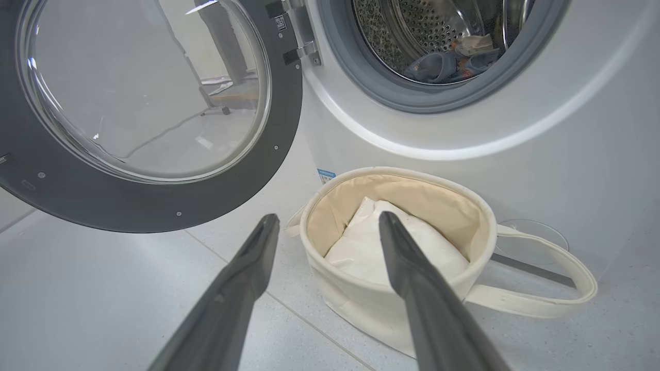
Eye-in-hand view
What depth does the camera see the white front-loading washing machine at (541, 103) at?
12.2 in
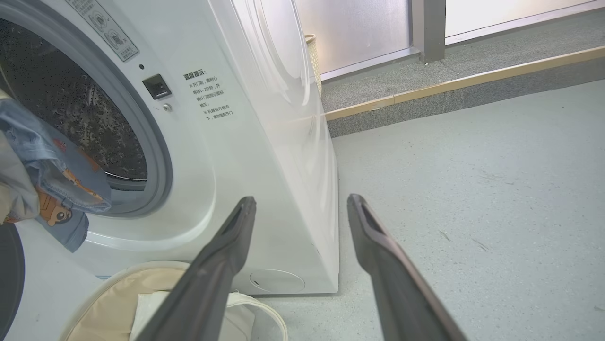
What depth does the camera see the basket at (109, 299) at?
18.1 in
